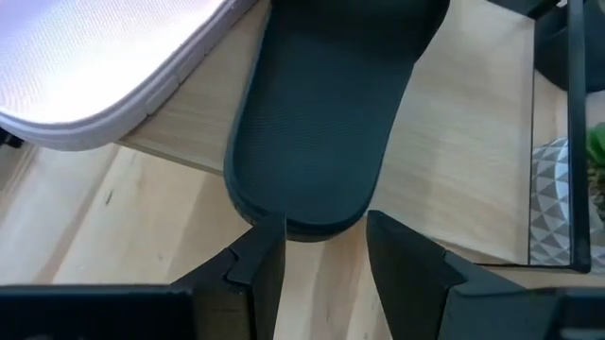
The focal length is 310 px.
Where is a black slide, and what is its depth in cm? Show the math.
Pixel: (343, 46)
Opposite edges: (253, 73), (390, 128)
Size in pixels = √((390 − 253)² + (128 − 73)²) = 148 px
Real size ≈ 7.5 cm
Depth = focal length × real size ÷ size in pixels = 310 × 7.5 ÷ 148 = 15.7 cm
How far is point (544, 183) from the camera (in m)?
0.19
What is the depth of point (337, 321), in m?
0.30
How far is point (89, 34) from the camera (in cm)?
14.2
